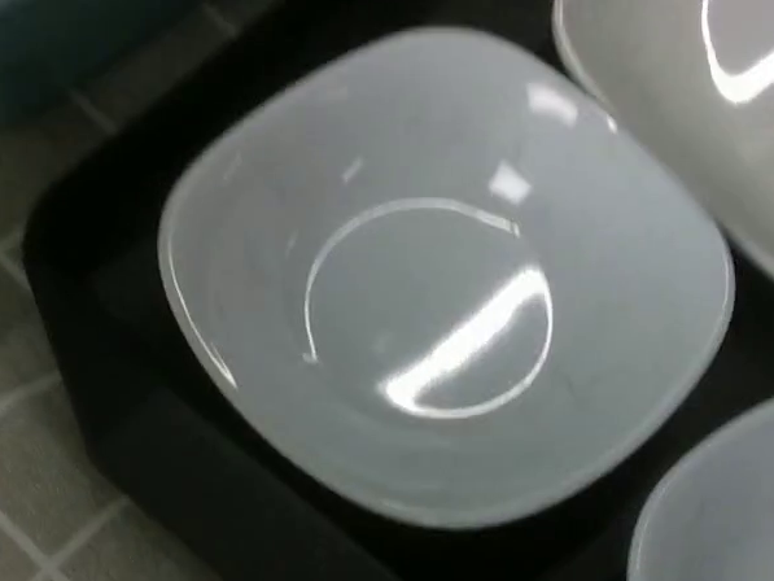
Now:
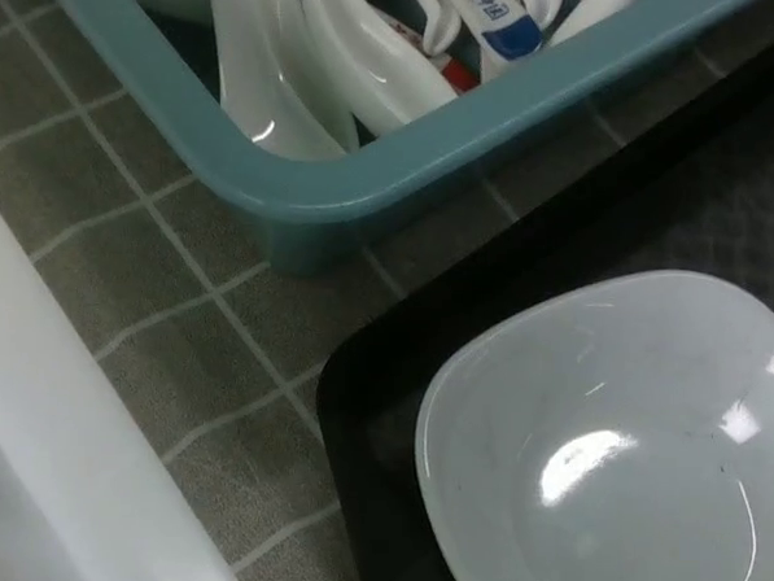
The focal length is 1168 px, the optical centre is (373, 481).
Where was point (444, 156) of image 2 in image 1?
out of view
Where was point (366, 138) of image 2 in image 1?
out of view
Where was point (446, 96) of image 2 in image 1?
out of view
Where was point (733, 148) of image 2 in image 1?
out of view
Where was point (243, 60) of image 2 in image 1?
out of view
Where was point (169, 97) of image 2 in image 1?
out of view
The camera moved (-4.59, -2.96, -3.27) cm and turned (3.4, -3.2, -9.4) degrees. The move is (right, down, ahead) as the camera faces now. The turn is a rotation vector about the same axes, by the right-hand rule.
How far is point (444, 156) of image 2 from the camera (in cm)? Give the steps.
Same point in image 1: out of view, so can't triangulate
Depth ≈ 27.2 cm
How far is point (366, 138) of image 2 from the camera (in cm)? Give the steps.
Same point in image 1: out of view, so can't triangulate
Depth ≈ 35.7 cm
